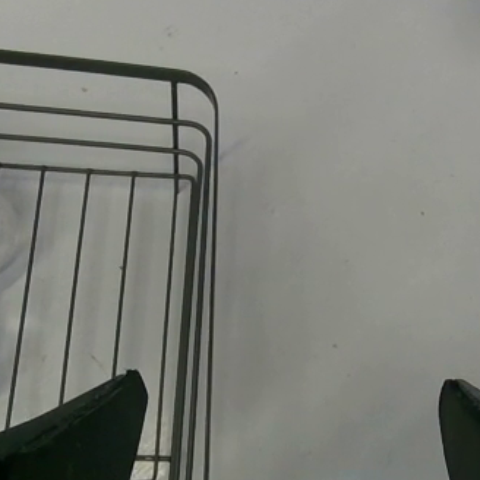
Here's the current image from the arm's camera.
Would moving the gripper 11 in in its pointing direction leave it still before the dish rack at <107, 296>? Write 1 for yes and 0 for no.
0
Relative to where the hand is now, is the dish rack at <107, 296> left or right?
left
